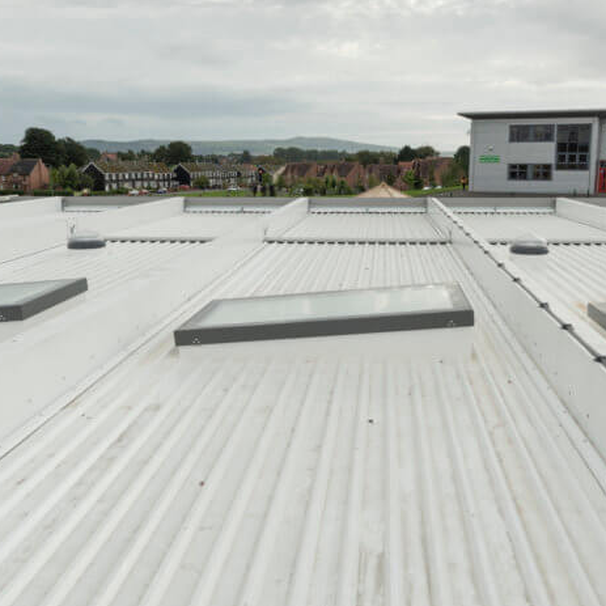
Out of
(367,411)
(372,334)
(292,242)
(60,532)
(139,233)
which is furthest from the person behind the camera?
(139,233)

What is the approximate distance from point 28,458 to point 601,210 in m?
19.1

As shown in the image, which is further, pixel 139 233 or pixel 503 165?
pixel 503 165

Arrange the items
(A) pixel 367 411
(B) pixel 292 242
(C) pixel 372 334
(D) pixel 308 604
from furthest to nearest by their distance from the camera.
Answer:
(B) pixel 292 242
(C) pixel 372 334
(A) pixel 367 411
(D) pixel 308 604

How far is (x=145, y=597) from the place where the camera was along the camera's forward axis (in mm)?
3577

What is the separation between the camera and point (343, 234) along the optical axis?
17616 millimetres

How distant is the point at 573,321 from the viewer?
6.57 m

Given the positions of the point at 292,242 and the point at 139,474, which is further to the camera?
the point at 292,242

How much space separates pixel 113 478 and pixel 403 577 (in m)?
2.38

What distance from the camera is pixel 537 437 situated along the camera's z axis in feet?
17.5

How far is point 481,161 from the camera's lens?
59.1 m

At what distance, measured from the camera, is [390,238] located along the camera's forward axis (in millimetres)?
16465

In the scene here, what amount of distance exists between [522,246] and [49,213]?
20.8m

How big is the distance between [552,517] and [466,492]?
0.61 m

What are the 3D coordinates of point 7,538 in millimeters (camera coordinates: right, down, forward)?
(-1868, 1494, 4167)

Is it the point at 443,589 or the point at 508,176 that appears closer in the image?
the point at 443,589

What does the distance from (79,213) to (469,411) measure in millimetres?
23040

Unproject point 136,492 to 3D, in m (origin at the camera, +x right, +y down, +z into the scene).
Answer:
(-1.19, 1.37, 4.67)

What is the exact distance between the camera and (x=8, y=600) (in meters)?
3.61

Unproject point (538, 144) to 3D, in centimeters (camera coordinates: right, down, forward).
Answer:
(2164, -1456, 5739)

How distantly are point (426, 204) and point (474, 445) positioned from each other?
20406mm

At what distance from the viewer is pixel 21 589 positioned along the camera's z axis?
369 centimetres

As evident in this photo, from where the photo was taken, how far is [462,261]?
1334 cm
